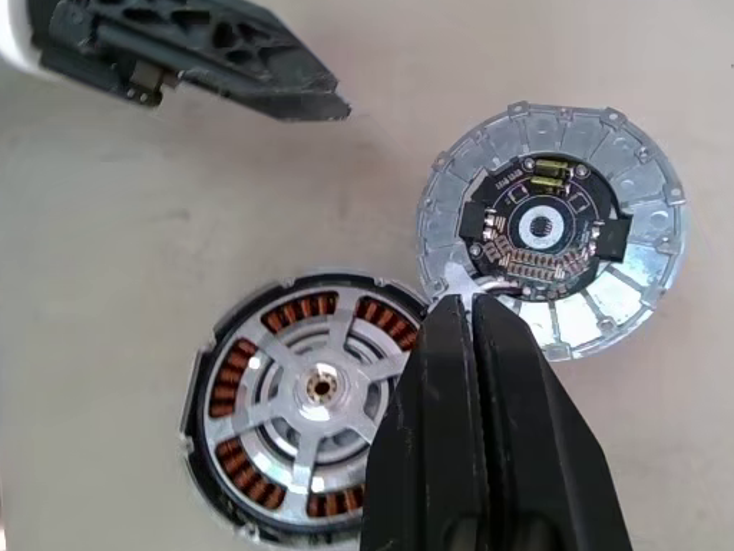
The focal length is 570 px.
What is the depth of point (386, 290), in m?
0.201
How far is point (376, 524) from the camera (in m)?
0.061
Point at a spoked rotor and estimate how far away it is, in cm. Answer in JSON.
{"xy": [316, 389], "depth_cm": 18.5}
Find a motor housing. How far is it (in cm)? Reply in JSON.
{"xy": [237, 454], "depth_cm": 17.6}
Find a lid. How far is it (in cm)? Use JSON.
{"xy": [552, 231], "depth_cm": 19.0}
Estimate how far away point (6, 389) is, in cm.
22.5
